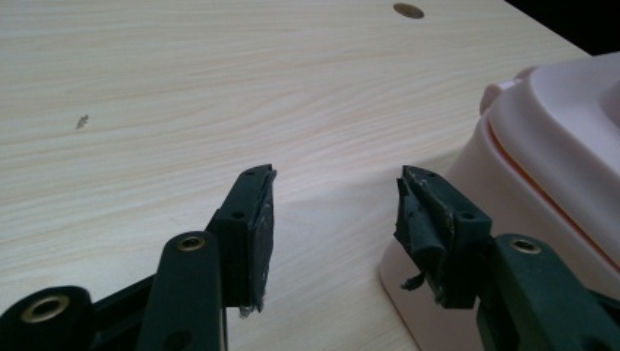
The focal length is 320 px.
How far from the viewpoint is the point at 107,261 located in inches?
7.28

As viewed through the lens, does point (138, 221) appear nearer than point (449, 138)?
Yes

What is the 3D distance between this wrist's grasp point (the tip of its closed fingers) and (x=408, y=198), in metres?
0.026

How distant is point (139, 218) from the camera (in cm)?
20.5

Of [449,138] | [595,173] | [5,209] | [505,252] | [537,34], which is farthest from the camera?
[537,34]

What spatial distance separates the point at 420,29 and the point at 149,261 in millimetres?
448

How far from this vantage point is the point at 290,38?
1.226ft

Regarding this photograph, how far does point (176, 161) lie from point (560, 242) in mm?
228

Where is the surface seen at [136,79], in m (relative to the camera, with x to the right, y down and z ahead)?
(-0.156, -0.086, 0.284)

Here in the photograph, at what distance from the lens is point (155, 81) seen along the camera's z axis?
28.8 cm

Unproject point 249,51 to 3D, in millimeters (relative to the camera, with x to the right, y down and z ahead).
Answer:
(-65, -133, 342)

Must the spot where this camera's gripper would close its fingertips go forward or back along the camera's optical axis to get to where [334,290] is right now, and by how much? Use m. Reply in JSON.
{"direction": "forward", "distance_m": 0.084}

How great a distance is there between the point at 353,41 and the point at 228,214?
371 millimetres

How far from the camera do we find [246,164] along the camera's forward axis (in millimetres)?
246

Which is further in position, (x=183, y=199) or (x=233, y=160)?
(x=233, y=160)

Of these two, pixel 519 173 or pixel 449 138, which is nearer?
pixel 519 173

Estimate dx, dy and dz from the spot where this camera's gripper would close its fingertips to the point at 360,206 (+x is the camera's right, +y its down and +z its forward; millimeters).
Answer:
(29, 16, 127)

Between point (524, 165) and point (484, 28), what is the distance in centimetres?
50.3

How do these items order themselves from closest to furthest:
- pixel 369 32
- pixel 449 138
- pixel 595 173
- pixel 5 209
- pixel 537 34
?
pixel 595 173, pixel 5 209, pixel 449 138, pixel 369 32, pixel 537 34

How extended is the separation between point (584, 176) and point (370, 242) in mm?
147

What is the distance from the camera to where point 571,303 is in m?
0.053

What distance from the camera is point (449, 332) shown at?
0.157 metres

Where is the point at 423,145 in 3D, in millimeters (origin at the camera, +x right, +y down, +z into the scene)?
(107, -28, 298)

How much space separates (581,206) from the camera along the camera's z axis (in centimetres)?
8.9

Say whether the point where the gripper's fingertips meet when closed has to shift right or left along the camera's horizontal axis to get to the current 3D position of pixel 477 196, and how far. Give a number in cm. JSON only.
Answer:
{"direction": "right", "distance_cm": 4.5}

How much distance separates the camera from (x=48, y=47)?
0.291m

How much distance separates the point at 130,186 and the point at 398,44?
1.169ft
